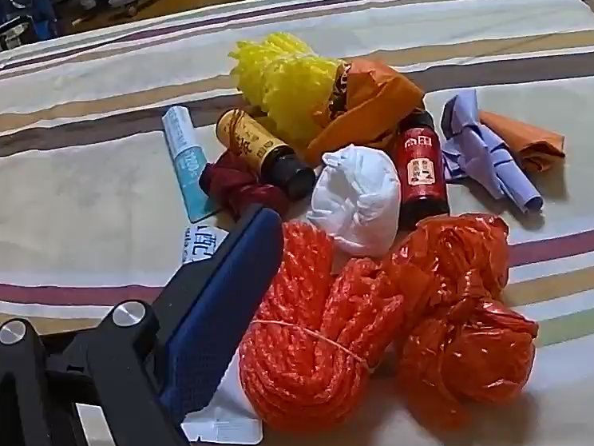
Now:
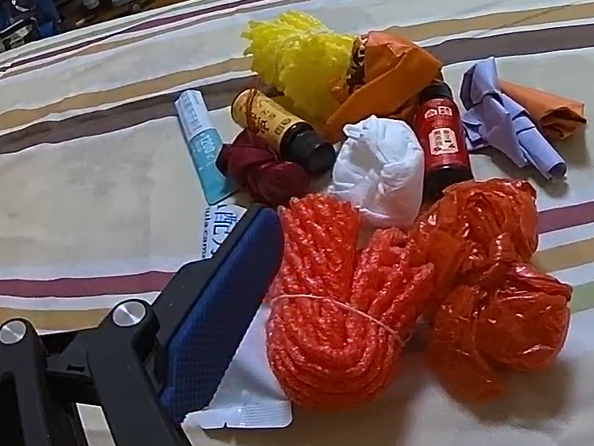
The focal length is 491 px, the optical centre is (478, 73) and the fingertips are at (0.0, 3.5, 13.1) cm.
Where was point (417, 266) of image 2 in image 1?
[387, 297]
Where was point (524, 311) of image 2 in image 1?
[489, 346]
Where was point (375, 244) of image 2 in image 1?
[348, 273]
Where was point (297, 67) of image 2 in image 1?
[281, 91]
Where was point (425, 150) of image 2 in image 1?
[402, 181]
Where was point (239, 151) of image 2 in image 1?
[222, 172]
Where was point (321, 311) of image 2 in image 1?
[290, 339]
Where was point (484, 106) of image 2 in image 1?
[463, 137]
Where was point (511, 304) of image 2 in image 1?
[476, 339]
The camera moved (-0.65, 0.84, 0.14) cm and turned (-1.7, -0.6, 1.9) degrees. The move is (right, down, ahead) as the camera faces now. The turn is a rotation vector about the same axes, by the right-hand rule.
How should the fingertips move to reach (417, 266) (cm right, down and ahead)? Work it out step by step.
In image 1: (387, 297)
Lens distortion: too large to triangulate
Depth ≈ 15.5 cm
Right of the camera ≈ -2.0 cm
Down from the camera ≈ 6.5 cm
From the fingertips = (right, down, depth) - fingertips = (-2.0, 6.5, 15.5) - (0.0, 3.5, 13.1) = (-2.0, 3.0, 2.4) cm
Between the fingers? no
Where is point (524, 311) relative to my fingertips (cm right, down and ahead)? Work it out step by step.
In image 1: (489, 346)
Lens distortion: too large to triangulate
Depth ≈ 14.0 cm
Right of the camera ≈ 1.4 cm
Down from the camera ≈ 7.4 cm
From the fingertips = (right, down, depth) - fingertips = (1.4, 7.4, 14.0) - (0.0, 3.5, 13.1) = (1.4, 3.9, 0.9) cm
Between the fingers? no
